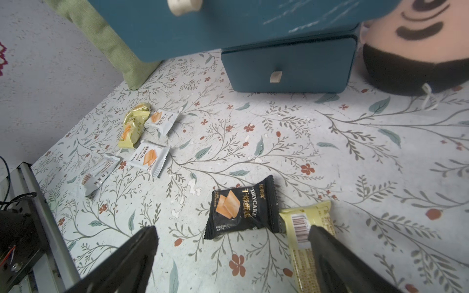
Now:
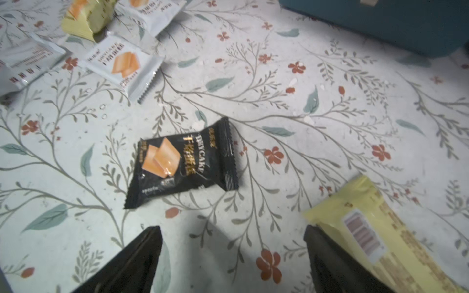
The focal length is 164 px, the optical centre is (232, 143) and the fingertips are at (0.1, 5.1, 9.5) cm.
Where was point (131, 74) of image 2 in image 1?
[153, 162]
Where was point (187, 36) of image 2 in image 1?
[184, 128]
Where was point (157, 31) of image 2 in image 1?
[166, 132]
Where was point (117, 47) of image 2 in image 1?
[145, 148]
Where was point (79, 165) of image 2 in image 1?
[127, 224]
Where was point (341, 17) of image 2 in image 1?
[271, 88]
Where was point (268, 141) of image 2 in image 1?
[233, 181]
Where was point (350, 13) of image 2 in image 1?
[274, 85]
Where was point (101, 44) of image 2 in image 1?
[137, 149]
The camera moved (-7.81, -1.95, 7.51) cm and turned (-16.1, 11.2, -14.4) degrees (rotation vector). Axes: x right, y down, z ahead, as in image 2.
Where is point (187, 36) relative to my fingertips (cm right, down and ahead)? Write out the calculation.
In image 1: (184, 128)
Lens distortion: small
Corrected for the turn = (184, 128) rotated by (16.1, -11.2, 14.4) degrees = (154, 57)
Shift in x = 154 - 187 = -33 px
Pixels from centre = 154 - 232 = -78 px
Depth = (focal length · move right - pixels from centre · move ahead) / shift = (164 · (-7.81) - (-78) · 7.51) / (-33) = (-1280.84 - (-585.78)) / (-33) = -695.06 / (-33) = 21.1 cm
Right of the camera ≈ -5.7 cm
Down from the camera ≈ -12.9 cm
From the fingertips = (right, down, depth) - fingertips = (-5.7, -12.9, 21.1) - (0.1, 5.1, 9.5) = (-5.8, -18.0, 11.6) cm
Between the fingers? no
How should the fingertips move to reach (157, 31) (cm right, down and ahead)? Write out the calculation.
In image 1: (166, 132)
Lens distortion: small
Corrected for the turn = (166, 132) rotated by (16.1, -11.2, 14.4) degrees = (130, 55)
Shift in x = 130 - 157 = -27 px
Pixels from centre = 130 - 232 = -102 px
Depth = (focal length · move right - pixels from centre · move ahead) / shift = (164 · (-7.81) - (-102) · 7.51) / (-27) = (-1280.84 - (-766.02)) / (-27) = -514.82 / (-27) = 19.1 cm
Right of the camera ≈ -8.7 cm
Down from the camera ≈ -12.2 cm
From the fingertips = (right, down, depth) - fingertips = (-8.7, -12.2, 19.1) - (0.1, 5.1, 9.5) = (-8.8, -17.3, 9.6) cm
Between the fingers? no
